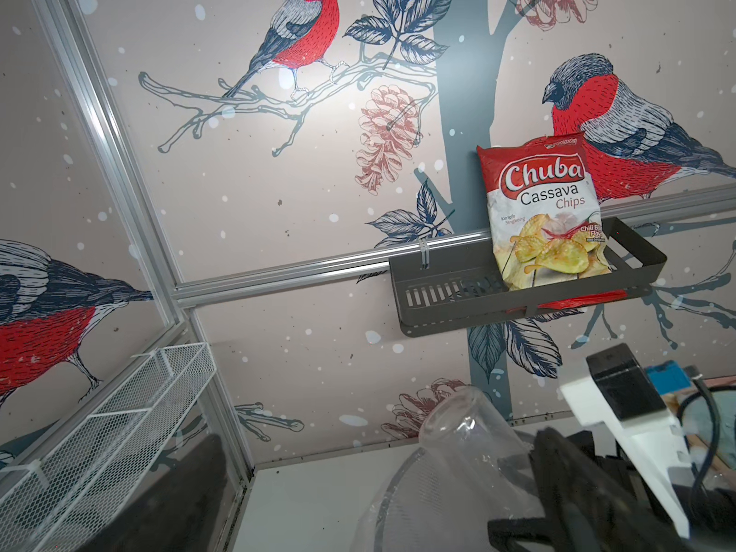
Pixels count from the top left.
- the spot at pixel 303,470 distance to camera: 68.9 cm
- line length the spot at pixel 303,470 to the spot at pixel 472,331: 46.5 cm
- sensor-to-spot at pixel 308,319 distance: 64.2 cm
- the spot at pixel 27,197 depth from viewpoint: 38.5 cm
